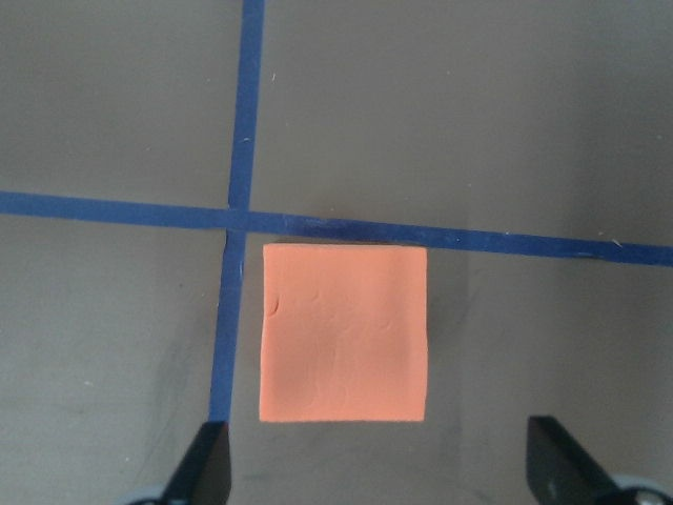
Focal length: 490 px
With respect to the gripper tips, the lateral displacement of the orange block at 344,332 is one centimetre to the left.
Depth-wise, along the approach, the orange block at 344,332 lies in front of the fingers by one centimetre.
